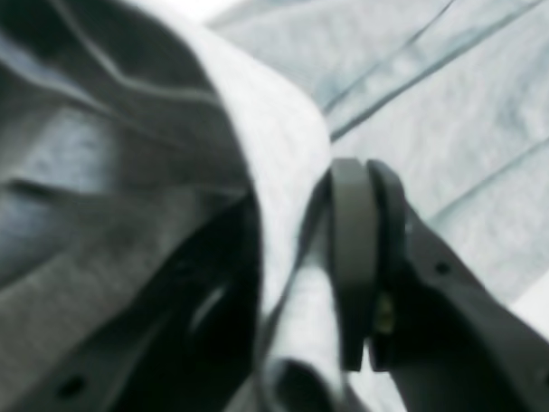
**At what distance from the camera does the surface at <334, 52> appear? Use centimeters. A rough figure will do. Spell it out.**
Twenty-one centimetres

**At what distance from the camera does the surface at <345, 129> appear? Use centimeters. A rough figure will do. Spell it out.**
Twenty centimetres

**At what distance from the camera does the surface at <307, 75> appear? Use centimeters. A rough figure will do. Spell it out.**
Twenty-one centimetres

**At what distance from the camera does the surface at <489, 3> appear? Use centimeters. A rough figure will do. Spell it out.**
Twenty-three centimetres

